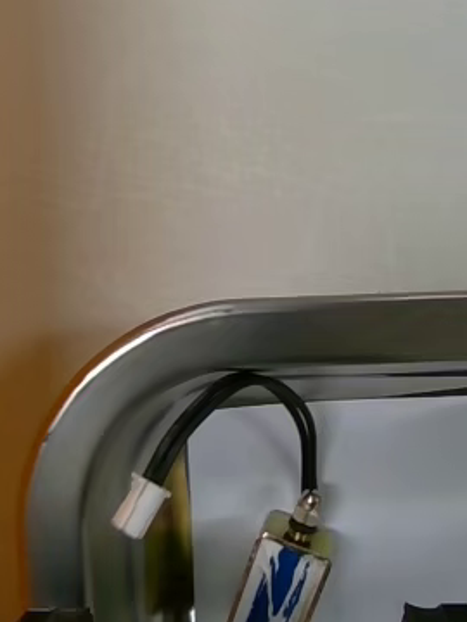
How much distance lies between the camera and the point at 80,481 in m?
0.117

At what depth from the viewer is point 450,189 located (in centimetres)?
14.5

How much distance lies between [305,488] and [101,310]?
0.057 meters

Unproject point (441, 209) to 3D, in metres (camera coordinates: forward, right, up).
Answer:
(0.146, 0.045, 0.022)

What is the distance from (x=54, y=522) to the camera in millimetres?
117

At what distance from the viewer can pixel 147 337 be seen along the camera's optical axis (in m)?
0.115

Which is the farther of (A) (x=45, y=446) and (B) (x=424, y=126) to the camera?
(B) (x=424, y=126)

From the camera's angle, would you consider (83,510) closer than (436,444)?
Yes

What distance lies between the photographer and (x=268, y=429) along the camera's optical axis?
0.479 feet

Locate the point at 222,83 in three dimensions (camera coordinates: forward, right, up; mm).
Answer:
(142, -2, 48)

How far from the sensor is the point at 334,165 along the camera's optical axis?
0.473ft

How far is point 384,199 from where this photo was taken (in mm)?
145

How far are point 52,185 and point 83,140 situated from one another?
11 millimetres

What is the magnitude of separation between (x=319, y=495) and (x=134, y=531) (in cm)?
5.2

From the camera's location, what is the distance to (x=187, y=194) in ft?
0.471

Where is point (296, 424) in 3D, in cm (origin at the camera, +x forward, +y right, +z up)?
(14.5, 1.4, -2.4)

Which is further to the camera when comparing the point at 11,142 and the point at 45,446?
the point at 11,142

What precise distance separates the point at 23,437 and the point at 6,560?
27mm

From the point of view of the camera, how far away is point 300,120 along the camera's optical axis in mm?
143
